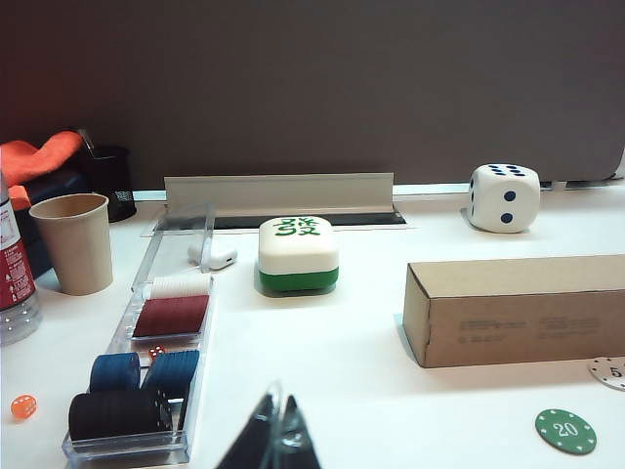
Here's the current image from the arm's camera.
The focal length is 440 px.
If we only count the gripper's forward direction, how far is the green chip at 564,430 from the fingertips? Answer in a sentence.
Along where the gripper points, the separation between its tips and the green chip at 564,430 is 141 mm.
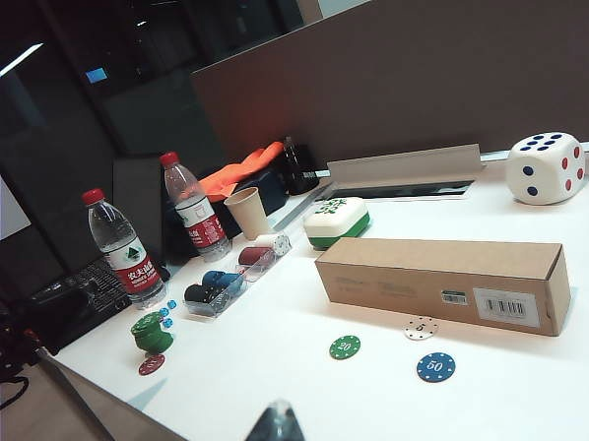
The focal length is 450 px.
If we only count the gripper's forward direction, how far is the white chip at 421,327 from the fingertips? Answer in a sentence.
Along where the gripper points, the separation between its tips and the white chip at 421,327 is 319 mm.
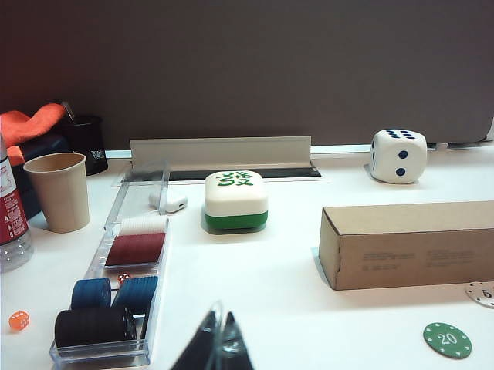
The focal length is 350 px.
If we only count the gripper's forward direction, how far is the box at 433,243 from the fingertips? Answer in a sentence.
Along where the gripper points, the separation between its tips and the box at 433,243 is 222 mm.
